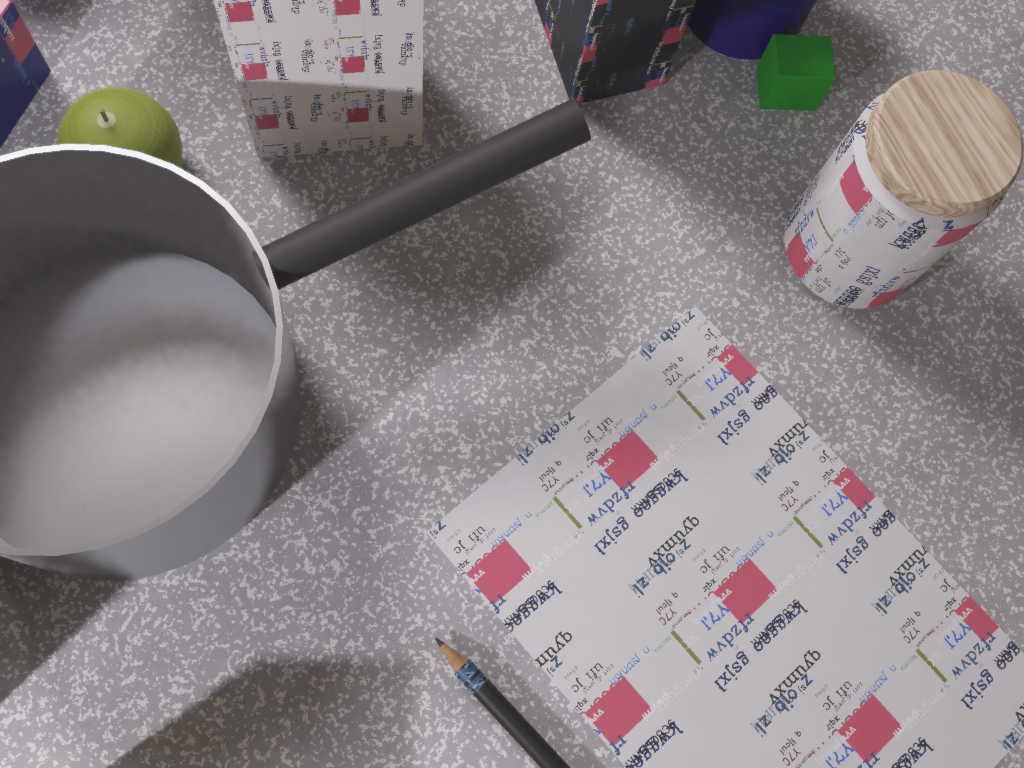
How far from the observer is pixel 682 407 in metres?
0.648

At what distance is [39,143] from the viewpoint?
663 mm

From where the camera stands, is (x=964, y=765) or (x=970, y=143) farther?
(x=964, y=765)

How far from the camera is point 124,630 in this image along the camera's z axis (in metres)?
0.587

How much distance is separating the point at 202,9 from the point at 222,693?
1.363ft

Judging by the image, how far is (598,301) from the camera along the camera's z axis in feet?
2.175

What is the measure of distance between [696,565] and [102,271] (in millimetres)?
377

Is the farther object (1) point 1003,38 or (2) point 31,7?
(1) point 1003,38

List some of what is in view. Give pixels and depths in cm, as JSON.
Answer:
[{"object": "block", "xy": [795, 72], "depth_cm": 67.5}]

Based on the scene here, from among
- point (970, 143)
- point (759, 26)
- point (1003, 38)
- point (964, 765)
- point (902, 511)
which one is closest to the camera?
point (970, 143)

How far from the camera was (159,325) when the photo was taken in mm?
633

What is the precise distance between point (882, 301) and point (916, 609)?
0.590ft

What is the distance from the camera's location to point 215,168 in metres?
0.668

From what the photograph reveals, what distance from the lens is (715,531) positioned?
0.628 meters

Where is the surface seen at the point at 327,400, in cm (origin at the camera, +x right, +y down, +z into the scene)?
(-10.5, 0.9, 63.2)

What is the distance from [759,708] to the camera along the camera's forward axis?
60.2 cm

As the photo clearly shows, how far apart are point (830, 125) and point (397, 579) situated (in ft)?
1.293

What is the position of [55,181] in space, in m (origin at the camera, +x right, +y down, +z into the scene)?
(-0.231, -0.103, 0.564)
